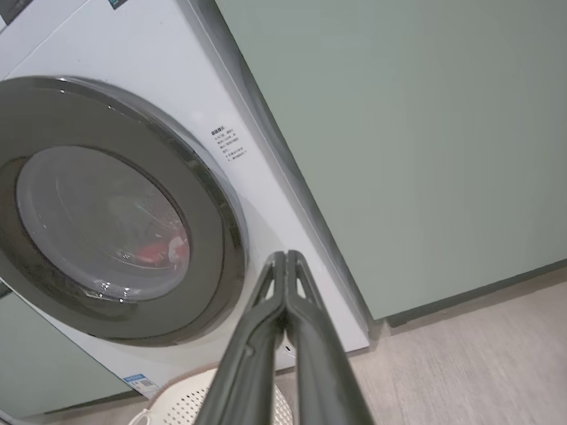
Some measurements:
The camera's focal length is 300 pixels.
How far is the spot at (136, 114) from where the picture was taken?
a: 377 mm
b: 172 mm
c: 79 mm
a
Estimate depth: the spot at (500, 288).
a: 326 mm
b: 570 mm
b
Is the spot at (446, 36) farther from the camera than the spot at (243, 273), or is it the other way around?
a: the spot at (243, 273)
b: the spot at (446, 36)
a
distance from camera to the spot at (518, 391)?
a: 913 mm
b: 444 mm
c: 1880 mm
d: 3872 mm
b
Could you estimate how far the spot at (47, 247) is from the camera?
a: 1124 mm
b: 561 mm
b
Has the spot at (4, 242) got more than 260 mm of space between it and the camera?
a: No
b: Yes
b
